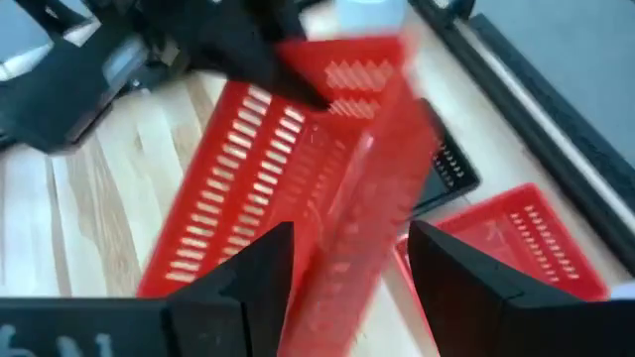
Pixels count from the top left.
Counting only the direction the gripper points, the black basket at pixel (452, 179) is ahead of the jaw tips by 24 cm.
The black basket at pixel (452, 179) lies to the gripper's right.
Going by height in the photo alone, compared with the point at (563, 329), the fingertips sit higher.
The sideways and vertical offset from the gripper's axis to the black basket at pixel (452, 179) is 14 cm to the right and 7 cm down.
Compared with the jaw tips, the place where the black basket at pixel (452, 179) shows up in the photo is higher.
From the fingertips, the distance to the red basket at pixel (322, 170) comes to 12 cm.
